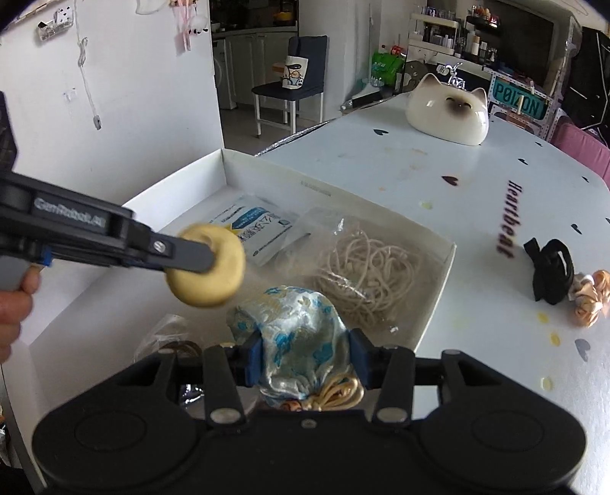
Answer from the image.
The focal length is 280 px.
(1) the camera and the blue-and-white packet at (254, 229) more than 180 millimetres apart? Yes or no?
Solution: Yes.
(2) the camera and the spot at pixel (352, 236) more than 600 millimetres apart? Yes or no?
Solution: No.
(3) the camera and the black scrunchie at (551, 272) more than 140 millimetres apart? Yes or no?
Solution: Yes.
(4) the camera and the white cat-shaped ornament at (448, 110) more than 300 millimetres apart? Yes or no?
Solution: Yes.
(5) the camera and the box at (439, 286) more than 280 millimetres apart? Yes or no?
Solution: No.
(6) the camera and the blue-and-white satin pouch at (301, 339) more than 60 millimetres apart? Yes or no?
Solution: Yes.
